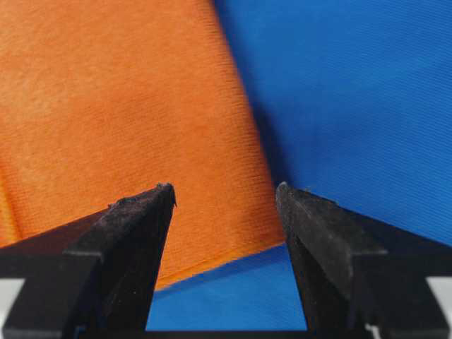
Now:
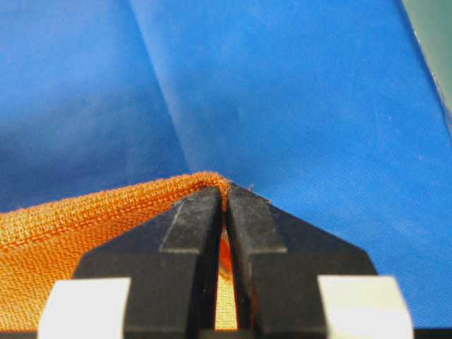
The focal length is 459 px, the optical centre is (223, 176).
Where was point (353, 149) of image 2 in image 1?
out of view
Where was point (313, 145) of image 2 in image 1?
out of view
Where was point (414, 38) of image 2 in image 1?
out of view
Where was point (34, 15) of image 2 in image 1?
out of view
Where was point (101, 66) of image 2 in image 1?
out of view
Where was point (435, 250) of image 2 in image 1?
out of view
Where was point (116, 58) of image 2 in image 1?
out of view
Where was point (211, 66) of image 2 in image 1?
out of view
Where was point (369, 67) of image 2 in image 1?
out of view
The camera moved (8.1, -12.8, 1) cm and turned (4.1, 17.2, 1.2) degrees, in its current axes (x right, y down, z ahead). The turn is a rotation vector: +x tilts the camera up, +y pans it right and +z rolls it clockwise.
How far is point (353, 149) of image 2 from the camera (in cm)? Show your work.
In image 1: out of view, so can't triangulate
Depth ≈ 27.7 cm
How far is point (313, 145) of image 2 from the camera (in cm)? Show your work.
In image 1: out of view, so can't triangulate
Depth ≈ 27.4 cm
